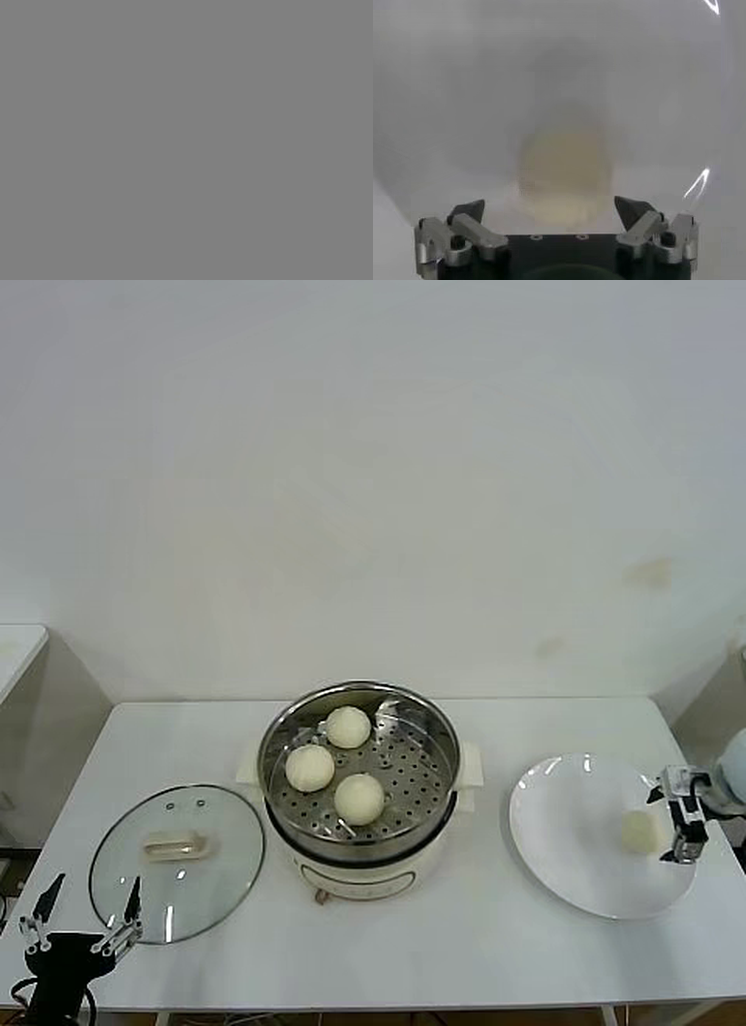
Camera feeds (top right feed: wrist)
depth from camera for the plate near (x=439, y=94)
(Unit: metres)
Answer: 0.234 m
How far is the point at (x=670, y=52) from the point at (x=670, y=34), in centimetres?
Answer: 1.5 cm
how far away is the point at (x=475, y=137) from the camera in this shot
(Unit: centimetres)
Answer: 24.6 cm
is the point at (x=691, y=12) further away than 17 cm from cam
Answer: yes
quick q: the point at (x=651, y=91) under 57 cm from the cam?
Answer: yes
